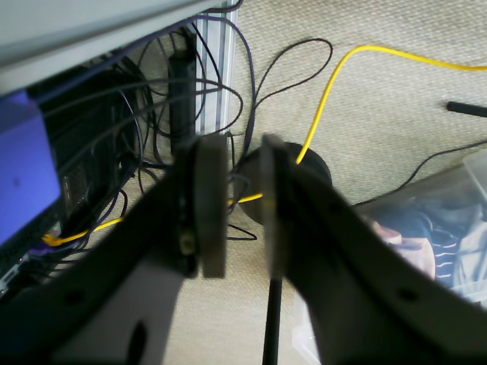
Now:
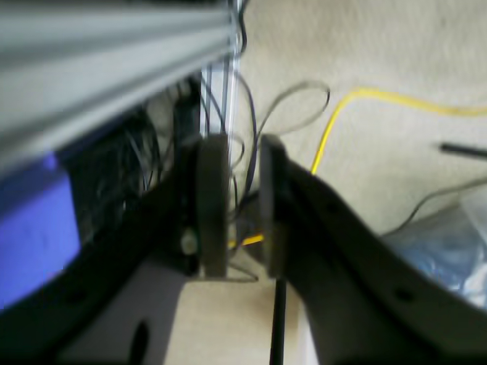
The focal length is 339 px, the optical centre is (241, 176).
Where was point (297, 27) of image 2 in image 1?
out of view
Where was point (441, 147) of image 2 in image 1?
[446, 105]
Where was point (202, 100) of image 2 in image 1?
[198, 56]
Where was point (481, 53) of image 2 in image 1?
out of view
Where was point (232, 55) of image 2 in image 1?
[229, 4]
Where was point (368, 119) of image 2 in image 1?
[371, 76]
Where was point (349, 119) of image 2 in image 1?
[352, 76]
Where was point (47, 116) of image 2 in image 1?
[24, 53]
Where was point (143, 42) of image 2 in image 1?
out of view
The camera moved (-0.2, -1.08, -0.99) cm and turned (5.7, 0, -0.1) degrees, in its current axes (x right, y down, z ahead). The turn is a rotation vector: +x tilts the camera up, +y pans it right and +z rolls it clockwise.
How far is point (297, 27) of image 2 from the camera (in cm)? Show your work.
Same point in image 1: out of view, so can't triangulate
Depth ≈ 54.7 cm
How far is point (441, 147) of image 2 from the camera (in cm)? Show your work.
Same point in image 1: (446, 105)
Lens distortion: small
With the camera's turn undone = (446, 105) rotated by (-5.7, 0, 0.1) degrees = (443, 140)
Shift in y = 140 − 147 = -7 px, too small to triangulate
Depth ≈ 59.6 cm
